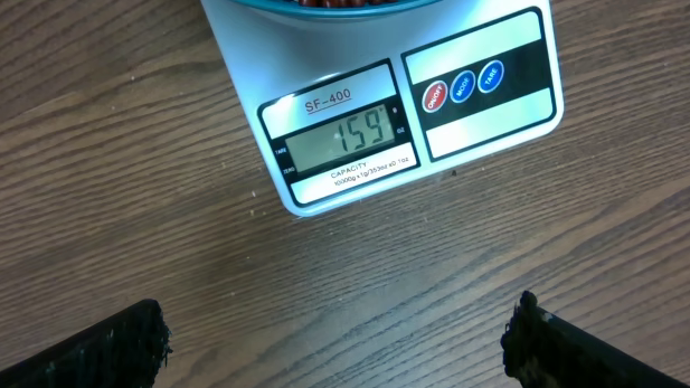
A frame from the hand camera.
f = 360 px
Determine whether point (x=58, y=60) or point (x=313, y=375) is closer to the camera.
Point (x=58, y=60)
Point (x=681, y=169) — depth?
20.7 centimetres
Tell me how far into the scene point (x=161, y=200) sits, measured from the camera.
20.3 centimetres
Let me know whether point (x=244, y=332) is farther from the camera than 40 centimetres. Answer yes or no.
No
